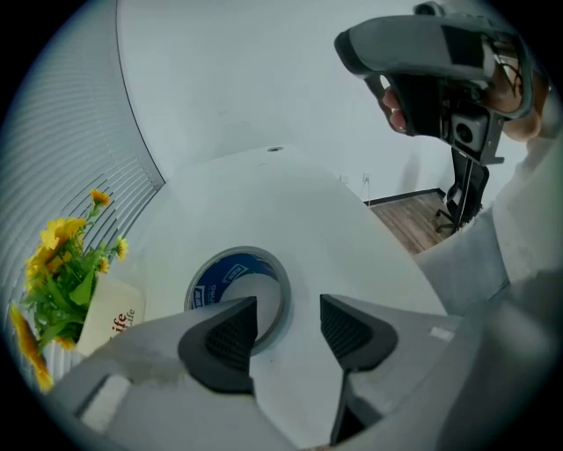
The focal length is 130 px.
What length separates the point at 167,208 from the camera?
29.9 cm

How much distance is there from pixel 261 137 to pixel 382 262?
0.741 m

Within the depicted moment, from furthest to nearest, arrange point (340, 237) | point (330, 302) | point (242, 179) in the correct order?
1. point (242, 179)
2. point (340, 237)
3. point (330, 302)

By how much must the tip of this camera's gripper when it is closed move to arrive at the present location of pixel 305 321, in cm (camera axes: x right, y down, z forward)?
(1.5, 4.5, 1.0)

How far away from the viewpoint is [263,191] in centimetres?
29.3

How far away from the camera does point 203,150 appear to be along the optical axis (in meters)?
0.579

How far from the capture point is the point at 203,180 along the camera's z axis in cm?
38.5

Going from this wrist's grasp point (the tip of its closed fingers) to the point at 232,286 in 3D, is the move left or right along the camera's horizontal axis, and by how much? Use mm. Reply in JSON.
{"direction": "left", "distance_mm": 71}

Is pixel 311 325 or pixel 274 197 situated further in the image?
pixel 274 197

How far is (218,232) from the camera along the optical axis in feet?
0.723

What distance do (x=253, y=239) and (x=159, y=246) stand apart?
0.668ft

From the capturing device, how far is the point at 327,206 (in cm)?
23.6

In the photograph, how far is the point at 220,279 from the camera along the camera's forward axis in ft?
0.468

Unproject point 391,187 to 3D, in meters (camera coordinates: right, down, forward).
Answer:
(1.056, -0.391, 1.069)

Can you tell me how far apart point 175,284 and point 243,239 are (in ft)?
0.420

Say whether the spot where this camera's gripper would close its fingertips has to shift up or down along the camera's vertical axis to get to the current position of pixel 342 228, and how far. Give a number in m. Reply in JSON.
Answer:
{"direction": "up", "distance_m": 0.051}

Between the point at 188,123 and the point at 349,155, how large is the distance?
0.978m

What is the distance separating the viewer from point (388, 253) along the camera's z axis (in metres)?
0.157

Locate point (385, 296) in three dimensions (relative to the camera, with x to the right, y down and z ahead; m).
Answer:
(0.118, 0.080, 0.121)

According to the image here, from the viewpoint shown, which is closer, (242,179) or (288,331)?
(288,331)

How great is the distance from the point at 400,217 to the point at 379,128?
0.921 metres

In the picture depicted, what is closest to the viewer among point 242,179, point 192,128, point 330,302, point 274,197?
point 330,302

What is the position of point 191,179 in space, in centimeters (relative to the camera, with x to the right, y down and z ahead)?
(-33.1, -17.1, 40.7)

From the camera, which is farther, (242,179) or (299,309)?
(242,179)

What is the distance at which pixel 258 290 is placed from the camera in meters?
0.148

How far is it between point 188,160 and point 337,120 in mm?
881

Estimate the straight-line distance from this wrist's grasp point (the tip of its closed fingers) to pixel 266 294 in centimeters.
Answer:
5.1
